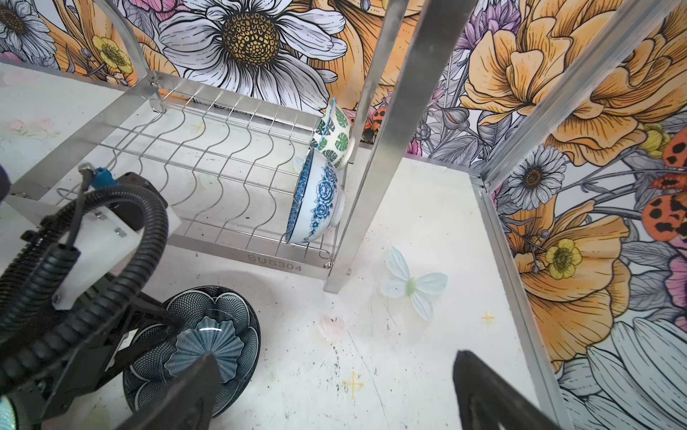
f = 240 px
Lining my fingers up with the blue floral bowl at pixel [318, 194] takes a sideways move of 17 mm to the left.
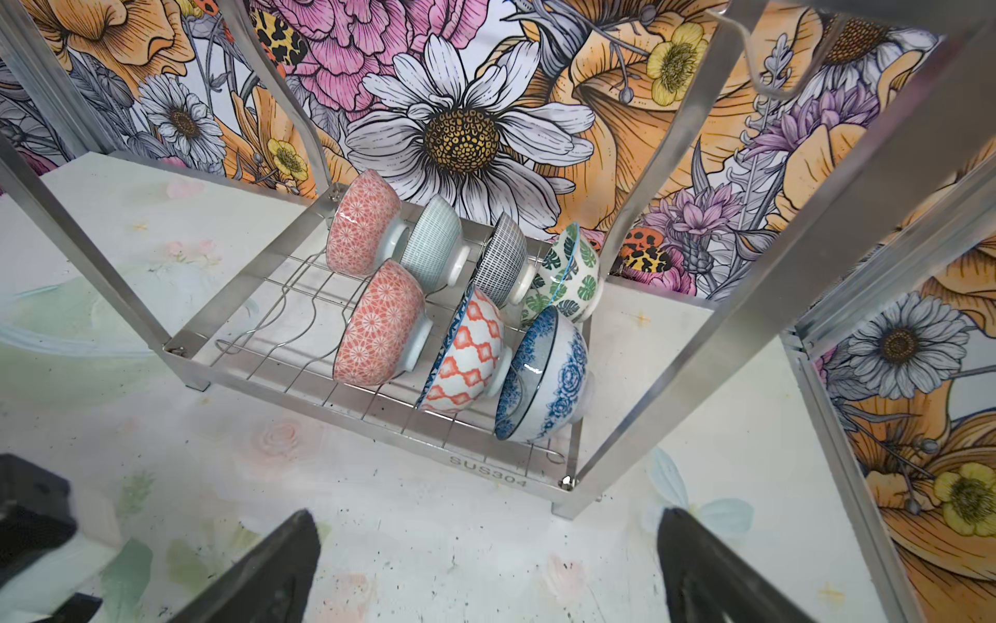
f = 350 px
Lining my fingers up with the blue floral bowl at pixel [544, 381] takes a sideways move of 43 mm to the right.
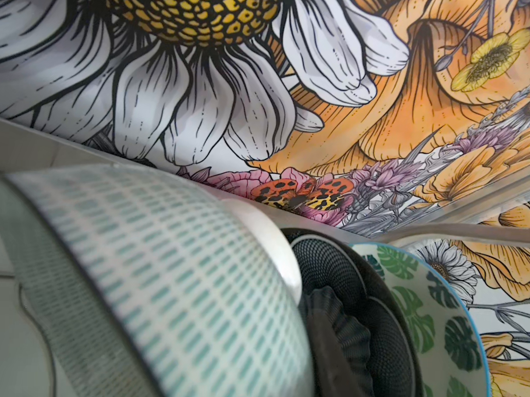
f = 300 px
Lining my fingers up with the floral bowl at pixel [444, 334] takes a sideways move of 101 mm to the right.
